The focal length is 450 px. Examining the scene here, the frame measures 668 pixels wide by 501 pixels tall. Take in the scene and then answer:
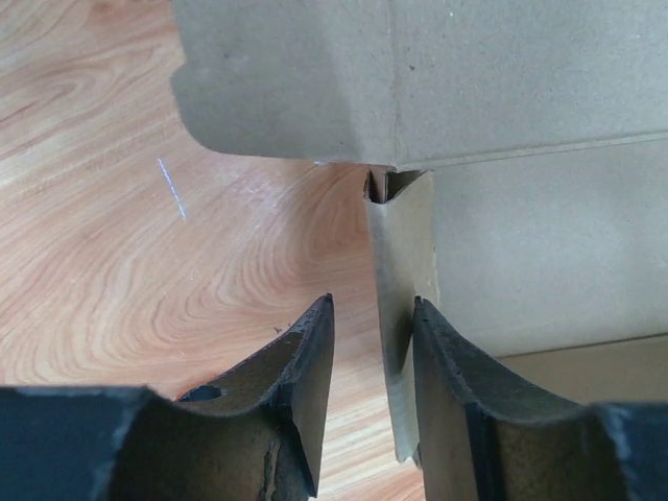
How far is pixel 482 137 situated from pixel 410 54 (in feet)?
0.086

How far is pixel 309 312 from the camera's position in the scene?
12.8 centimetres

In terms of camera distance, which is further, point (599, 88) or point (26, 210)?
point (26, 210)

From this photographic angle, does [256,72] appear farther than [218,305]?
No

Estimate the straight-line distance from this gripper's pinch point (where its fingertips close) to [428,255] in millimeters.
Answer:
34

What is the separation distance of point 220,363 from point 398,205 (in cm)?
11.4

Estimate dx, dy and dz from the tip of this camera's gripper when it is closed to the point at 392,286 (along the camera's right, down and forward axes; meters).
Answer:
(0.004, -0.009, -0.023)

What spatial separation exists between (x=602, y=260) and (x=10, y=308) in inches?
9.30

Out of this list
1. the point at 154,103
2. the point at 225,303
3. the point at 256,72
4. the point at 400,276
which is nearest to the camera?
the point at 256,72

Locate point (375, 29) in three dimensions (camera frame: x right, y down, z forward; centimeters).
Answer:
(0.9, -4.7, 9.6)

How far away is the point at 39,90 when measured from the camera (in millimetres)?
159

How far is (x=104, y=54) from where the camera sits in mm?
155

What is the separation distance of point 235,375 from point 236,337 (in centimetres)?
10.7

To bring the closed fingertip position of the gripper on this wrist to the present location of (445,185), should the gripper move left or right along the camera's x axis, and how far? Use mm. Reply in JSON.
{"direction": "right", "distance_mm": 29}

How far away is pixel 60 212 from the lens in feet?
0.566

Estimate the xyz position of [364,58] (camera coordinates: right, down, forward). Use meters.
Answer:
(0.007, -0.042, 0.099)

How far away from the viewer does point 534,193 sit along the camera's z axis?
16.8 centimetres

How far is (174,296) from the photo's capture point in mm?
184

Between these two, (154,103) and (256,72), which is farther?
(154,103)

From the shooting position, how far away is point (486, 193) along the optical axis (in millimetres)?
168

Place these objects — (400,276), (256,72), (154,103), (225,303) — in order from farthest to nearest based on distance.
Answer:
1. (225,303)
2. (154,103)
3. (400,276)
4. (256,72)

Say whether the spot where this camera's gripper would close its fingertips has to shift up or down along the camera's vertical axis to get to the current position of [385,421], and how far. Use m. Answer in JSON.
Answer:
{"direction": "down", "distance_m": 0.059}

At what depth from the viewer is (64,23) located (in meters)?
0.152

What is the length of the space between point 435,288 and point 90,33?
14.9cm

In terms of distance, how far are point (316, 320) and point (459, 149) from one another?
5.6cm

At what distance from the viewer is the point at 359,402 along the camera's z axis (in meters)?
0.200

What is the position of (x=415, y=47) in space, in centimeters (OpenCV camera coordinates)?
(1.8, -4.5, 9.8)
